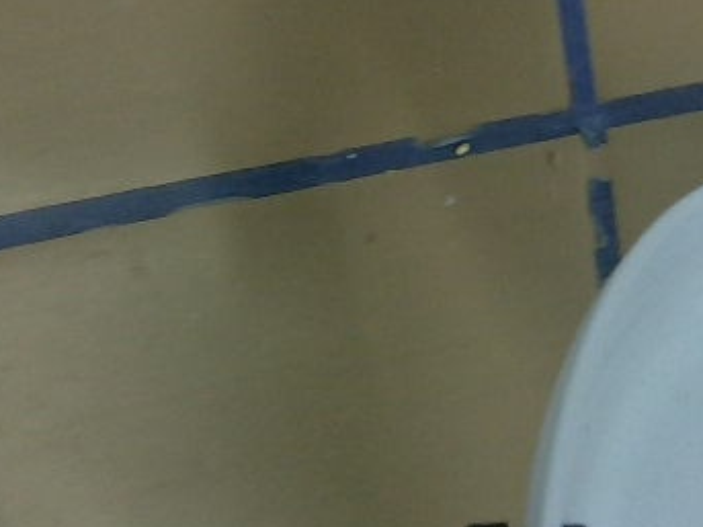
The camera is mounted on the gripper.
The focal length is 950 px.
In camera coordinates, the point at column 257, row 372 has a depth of 320 millimetres.
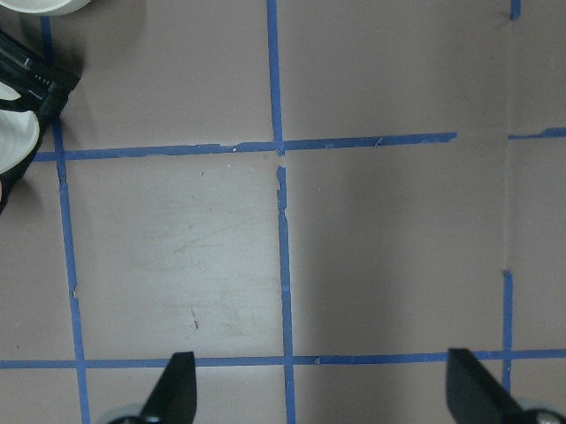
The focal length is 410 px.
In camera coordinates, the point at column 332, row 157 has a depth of 437 millimetres.
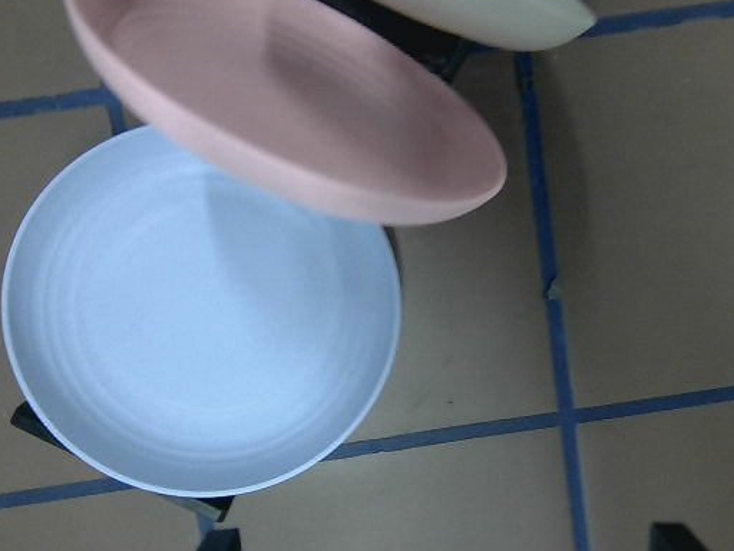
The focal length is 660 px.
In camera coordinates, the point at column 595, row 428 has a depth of 429 millimetres.
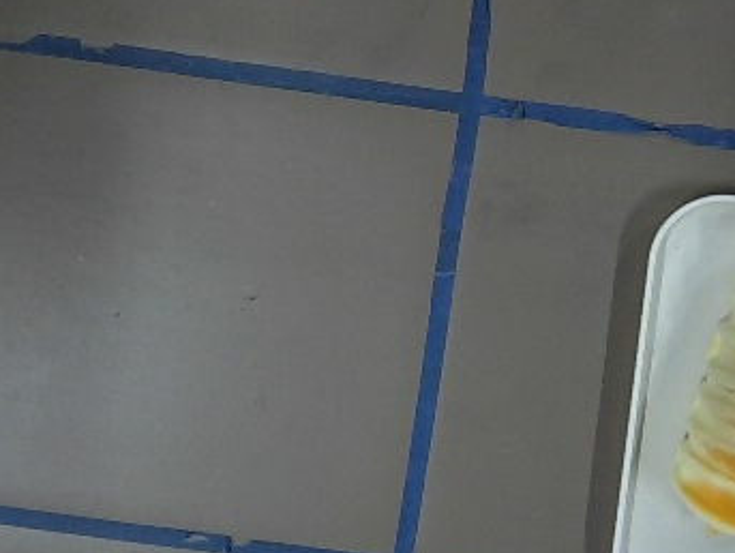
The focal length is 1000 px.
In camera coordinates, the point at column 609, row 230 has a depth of 486 millimetres.
